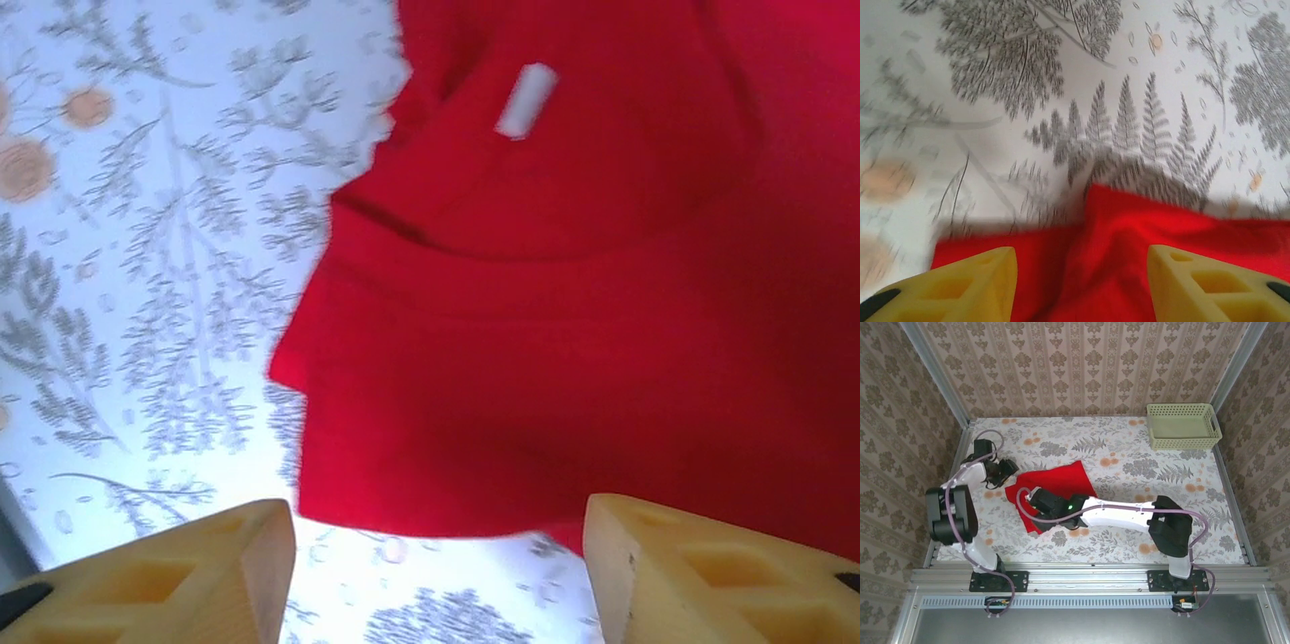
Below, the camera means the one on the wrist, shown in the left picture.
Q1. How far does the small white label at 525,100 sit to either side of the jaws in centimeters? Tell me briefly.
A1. It comes to 3.4 cm to the right.

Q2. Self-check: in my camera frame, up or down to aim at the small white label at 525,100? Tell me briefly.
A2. Up in the wrist-cam view.

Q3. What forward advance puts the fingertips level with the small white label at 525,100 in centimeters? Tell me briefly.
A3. 14.2 cm along the approach axis.

